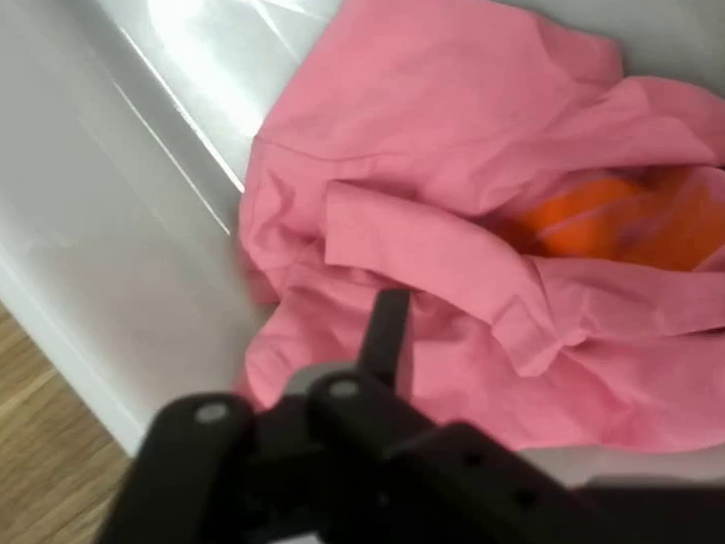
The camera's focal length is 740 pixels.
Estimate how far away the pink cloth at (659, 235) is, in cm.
25.1
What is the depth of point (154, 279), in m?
0.271
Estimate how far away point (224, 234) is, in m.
0.309
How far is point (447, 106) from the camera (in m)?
0.274
